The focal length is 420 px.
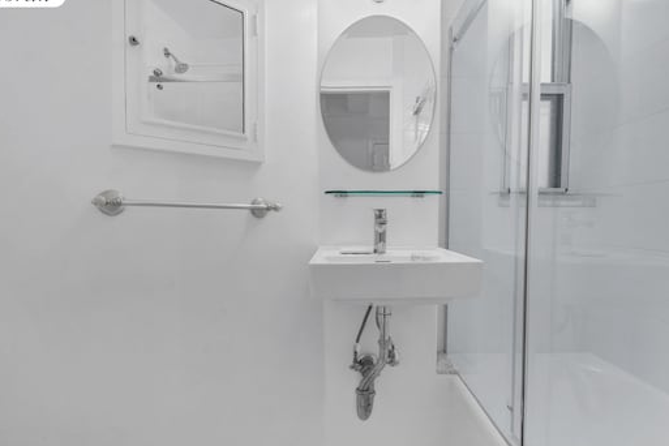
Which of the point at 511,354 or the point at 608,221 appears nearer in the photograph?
the point at 608,221

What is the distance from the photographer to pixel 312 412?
1525mm

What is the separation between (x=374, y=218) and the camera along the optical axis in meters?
1.53

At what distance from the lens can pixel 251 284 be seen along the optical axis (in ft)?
4.45

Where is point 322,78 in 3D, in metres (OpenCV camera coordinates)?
(-0.04, -0.55, 1.61)

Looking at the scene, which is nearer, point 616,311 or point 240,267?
point 616,311

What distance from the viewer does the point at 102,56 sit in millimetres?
1046

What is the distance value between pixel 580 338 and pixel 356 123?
1049mm

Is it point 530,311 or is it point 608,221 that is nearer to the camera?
point 608,221

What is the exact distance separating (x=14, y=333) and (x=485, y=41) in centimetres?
157

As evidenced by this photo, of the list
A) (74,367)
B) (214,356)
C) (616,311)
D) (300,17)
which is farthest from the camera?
(300,17)

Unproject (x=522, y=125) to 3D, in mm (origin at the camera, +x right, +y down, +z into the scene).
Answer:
(500, -258, 1111)

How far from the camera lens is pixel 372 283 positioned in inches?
46.5

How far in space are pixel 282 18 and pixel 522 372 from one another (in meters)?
1.33

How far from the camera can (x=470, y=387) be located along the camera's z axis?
4.73 feet

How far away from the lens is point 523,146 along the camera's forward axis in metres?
1.09

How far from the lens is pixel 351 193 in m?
1.59

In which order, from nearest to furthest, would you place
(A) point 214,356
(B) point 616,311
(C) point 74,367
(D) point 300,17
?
1. (B) point 616,311
2. (C) point 74,367
3. (A) point 214,356
4. (D) point 300,17

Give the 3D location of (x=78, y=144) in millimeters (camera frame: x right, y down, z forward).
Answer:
(-621, -191, 1033)

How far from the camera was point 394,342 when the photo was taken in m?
1.60

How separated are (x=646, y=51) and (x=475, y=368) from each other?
1025 mm

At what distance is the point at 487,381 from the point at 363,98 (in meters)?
1.09

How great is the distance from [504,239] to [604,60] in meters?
0.51
